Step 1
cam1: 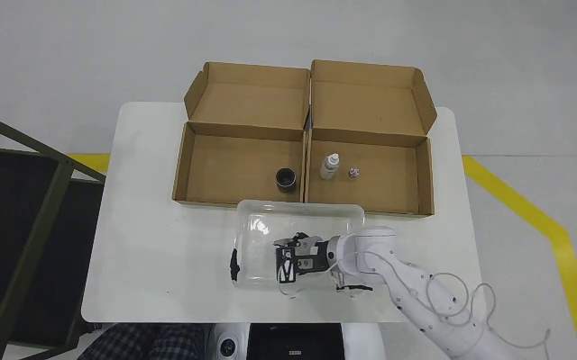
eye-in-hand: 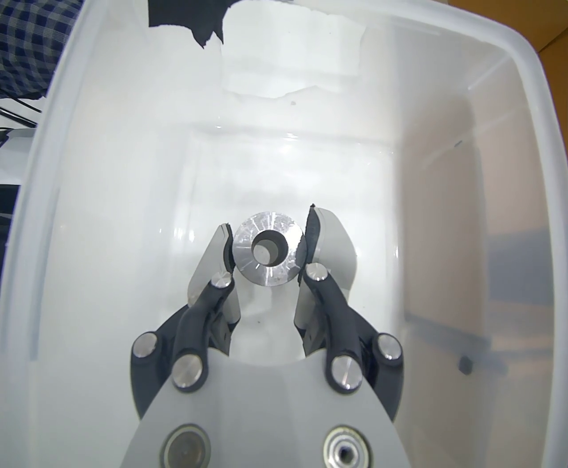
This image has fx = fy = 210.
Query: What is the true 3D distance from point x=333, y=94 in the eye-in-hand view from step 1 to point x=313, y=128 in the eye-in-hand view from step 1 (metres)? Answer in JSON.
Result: {"value_m": 0.034}
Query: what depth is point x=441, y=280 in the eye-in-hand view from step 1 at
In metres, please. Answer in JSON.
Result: {"value_m": 0.124}
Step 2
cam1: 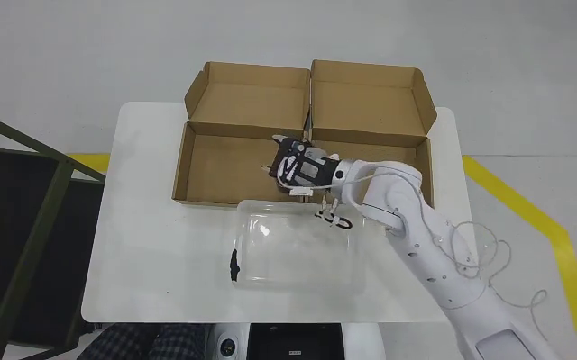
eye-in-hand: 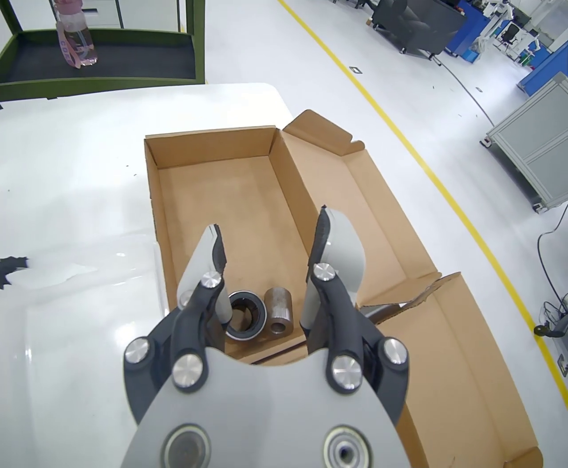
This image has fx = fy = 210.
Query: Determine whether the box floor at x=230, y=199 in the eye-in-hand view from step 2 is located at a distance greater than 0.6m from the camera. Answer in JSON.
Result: {"value": false}
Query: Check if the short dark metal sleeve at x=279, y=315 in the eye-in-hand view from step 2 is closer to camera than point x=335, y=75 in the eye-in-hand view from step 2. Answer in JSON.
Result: {"value": true}
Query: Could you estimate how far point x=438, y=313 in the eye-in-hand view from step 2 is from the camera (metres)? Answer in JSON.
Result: {"value_m": 0.344}
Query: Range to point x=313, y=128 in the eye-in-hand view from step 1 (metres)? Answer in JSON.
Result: {"value_m": 0.162}
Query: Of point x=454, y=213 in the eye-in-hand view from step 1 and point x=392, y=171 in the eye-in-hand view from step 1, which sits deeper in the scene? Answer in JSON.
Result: {"value": "point x=392, y=171 in the eye-in-hand view from step 1"}
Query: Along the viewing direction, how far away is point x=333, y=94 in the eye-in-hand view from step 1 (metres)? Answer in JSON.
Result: {"value_m": 0.130}
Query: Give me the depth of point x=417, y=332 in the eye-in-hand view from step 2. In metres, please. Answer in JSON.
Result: {"value_m": 0.288}
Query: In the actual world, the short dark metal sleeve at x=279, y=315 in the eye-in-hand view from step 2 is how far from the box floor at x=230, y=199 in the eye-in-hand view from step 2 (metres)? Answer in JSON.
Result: {"value_m": 0.203}
